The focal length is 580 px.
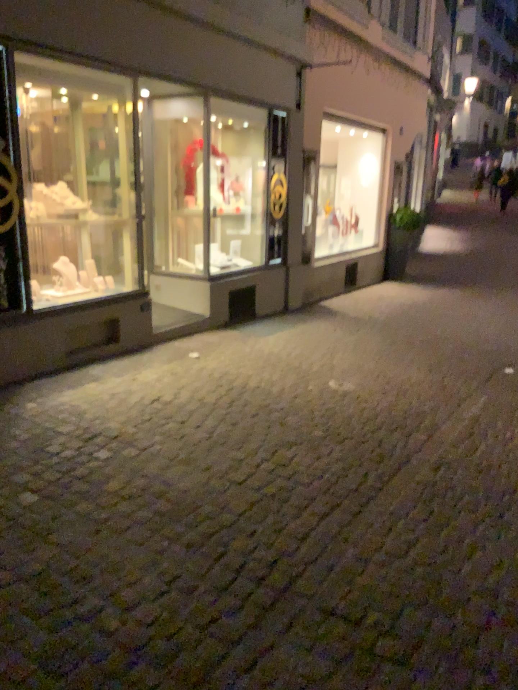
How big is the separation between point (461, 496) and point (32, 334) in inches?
122

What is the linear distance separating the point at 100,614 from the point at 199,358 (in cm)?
312

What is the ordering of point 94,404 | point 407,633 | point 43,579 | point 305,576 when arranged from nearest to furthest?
point 407,633
point 43,579
point 305,576
point 94,404

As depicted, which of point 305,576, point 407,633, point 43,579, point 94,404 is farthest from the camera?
point 94,404

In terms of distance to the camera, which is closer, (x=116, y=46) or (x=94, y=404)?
(x=94, y=404)

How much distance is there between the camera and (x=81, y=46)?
4305 millimetres

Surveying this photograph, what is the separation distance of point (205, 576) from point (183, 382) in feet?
7.44

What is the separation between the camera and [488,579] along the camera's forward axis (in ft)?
7.39

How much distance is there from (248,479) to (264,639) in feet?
3.63

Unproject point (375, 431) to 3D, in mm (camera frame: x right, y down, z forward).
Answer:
(773, 620, 3816)

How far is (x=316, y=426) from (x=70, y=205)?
107 inches

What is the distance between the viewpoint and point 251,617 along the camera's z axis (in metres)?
2.01

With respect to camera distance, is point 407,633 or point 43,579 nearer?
point 407,633

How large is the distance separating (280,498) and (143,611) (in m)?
1.00

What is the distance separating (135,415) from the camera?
368 cm

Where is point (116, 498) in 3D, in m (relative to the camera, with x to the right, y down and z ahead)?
(-0.66, 0.75, 2.67)

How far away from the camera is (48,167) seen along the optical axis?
452cm

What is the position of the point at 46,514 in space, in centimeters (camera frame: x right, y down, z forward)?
(-92, 77, 250)

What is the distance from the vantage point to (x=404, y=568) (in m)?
2.32

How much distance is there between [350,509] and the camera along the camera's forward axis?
9.14 feet

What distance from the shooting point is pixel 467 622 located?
79.0 inches

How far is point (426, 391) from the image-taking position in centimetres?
475
